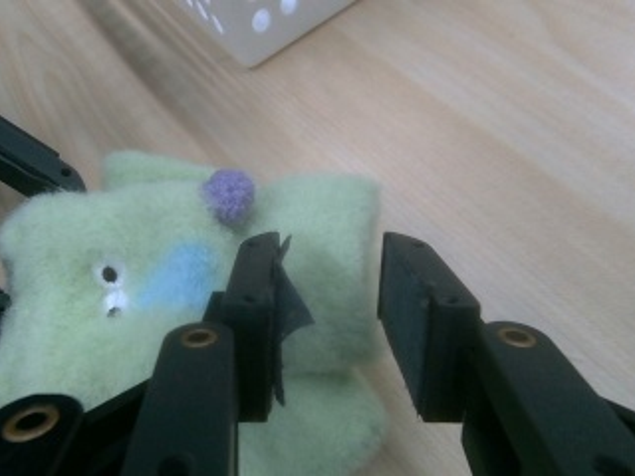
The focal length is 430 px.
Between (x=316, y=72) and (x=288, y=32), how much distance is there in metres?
0.023

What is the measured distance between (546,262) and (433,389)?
0.087 metres

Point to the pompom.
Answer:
(227, 195)

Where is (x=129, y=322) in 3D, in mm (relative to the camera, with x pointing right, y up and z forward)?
(-40, -18, 90)

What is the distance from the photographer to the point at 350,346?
96 millimetres

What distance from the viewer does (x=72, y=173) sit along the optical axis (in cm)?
13.9

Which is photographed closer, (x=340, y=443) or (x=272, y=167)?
(x=340, y=443)

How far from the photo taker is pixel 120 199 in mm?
97

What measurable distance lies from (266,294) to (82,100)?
0.653ft

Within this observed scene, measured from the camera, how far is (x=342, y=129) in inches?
7.06

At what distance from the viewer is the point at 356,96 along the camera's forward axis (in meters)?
0.186

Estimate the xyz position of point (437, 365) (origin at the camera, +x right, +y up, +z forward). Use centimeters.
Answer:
(2.0, -2.2, 7.5)

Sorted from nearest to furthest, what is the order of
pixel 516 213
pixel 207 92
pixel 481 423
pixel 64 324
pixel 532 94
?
pixel 481 423 → pixel 64 324 → pixel 516 213 → pixel 532 94 → pixel 207 92

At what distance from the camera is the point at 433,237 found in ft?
0.500

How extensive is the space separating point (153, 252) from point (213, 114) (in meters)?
0.120

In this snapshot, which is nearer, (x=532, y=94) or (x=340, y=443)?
(x=340, y=443)

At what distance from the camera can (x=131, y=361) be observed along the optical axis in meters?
0.086

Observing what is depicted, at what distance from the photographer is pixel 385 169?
0.168m
